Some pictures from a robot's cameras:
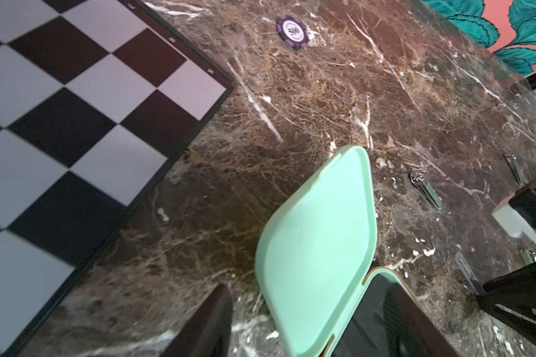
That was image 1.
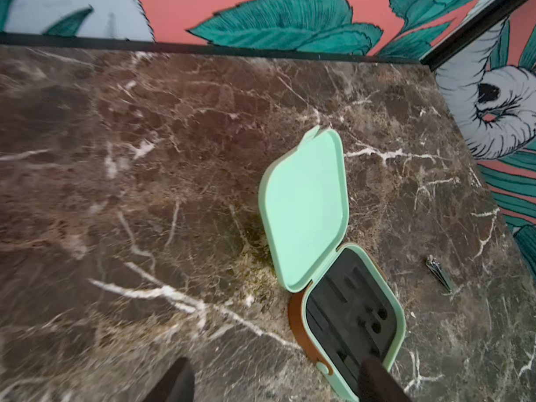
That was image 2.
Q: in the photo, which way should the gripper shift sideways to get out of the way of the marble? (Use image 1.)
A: Left
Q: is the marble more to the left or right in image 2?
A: Left
